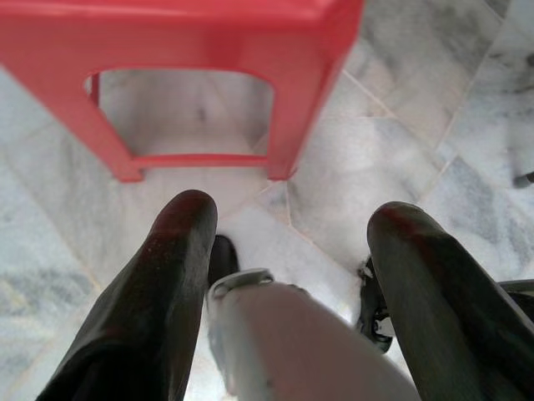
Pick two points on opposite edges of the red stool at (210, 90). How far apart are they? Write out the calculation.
Physical size ~ 24.4 cm
Opposite edges: (30, 90), (329, 90)
Size in the image = 329 - 30 = 299 px
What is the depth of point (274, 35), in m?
0.212
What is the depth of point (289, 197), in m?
0.647
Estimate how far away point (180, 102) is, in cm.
63.5
